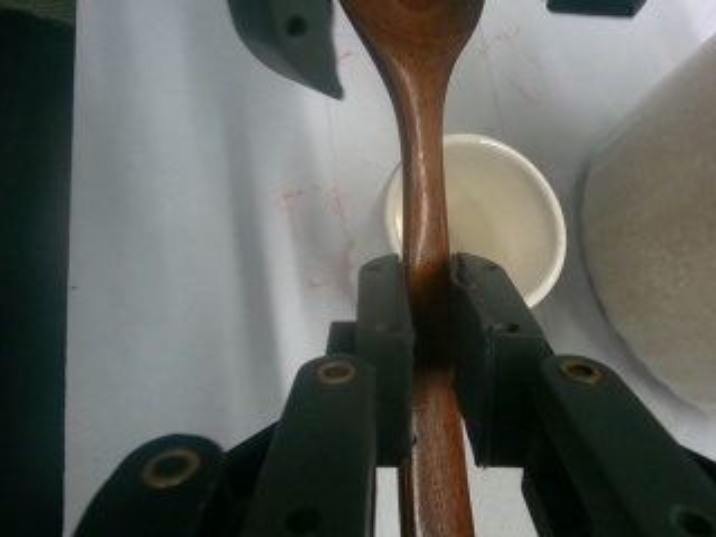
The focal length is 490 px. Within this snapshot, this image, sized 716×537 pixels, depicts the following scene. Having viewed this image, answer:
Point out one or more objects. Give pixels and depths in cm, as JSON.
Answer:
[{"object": "cup", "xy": [504, 206], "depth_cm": 17.4}]

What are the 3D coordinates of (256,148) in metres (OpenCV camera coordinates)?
(-0.045, -0.053, 0.219)

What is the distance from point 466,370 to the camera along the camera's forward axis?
85 mm

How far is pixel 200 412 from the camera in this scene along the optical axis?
0.610 feet

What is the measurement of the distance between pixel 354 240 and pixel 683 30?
0.272m

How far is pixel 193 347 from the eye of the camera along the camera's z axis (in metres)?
0.192

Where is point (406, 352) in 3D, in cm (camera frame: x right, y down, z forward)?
(0.8, 1.3, 7.5)

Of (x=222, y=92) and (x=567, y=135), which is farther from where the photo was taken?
(x=567, y=135)

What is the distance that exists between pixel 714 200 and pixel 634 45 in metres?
0.190

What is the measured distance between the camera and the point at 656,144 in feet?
0.595

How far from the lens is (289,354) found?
0.198 m

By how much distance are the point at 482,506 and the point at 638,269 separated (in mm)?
116

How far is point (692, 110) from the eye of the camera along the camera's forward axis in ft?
0.544

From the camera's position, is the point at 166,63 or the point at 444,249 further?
the point at 166,63

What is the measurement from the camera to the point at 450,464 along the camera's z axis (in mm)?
88

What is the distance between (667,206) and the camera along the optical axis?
17.2cm

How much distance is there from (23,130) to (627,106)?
304mm

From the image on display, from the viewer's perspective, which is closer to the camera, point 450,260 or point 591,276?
point 450,260
